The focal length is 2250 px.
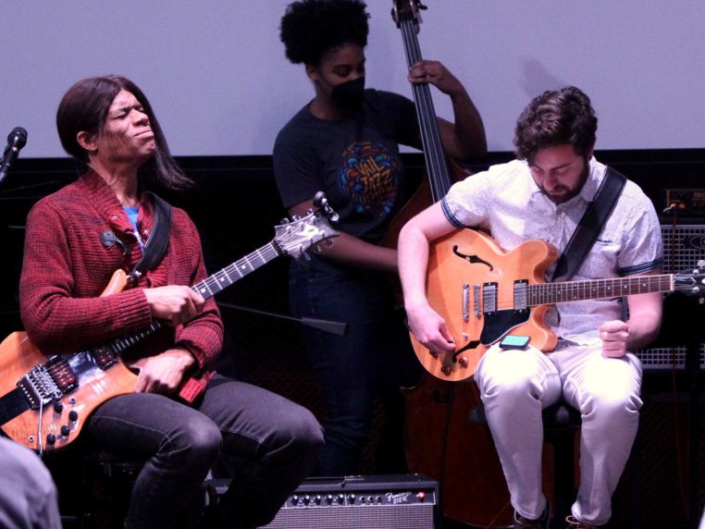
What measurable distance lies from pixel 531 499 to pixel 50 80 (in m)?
3.22

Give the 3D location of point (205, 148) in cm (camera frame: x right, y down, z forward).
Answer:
(-57, -45, 881)

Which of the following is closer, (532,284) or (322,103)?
(532,284)

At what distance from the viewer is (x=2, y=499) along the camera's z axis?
10.3 feet

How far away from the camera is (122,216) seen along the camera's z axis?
21.9 feet

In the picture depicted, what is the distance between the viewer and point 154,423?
602cm

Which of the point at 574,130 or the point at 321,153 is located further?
the point at 321,153

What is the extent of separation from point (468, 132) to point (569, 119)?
1525 millimetres

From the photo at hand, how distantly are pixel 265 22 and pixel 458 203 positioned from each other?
74.9 inches

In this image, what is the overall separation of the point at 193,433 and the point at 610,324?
4.31 ft

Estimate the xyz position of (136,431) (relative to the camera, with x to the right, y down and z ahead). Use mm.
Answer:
(-578, 447, 6028)

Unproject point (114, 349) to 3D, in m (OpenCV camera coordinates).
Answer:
(-0.68, 0.24, 6.45)

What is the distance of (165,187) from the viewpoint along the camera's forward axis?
7.14 m

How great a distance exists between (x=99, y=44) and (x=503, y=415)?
310 cm

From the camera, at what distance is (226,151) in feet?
28.9

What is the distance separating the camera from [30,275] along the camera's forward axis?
6.38 metres

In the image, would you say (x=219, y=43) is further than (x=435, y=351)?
Yes

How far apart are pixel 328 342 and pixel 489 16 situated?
63.8 inches

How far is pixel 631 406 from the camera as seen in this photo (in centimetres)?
631

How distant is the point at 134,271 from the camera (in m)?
6.64

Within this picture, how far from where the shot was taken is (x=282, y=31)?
335 inches
